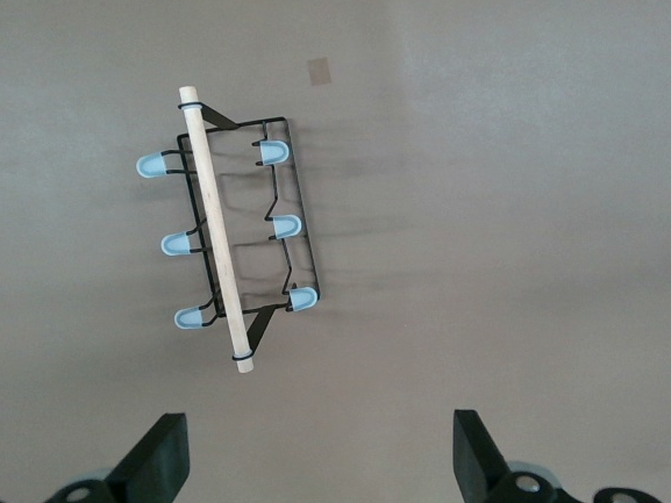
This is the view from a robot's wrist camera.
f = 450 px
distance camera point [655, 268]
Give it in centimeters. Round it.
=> 58 centimeters.
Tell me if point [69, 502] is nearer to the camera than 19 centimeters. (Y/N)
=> Y.
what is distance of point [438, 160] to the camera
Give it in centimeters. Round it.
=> 55 centimeters.
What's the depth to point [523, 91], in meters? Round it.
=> 0.54 meters.
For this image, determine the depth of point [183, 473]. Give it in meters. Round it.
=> 0.15 meters.
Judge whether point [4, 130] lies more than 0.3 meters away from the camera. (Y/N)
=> Y.
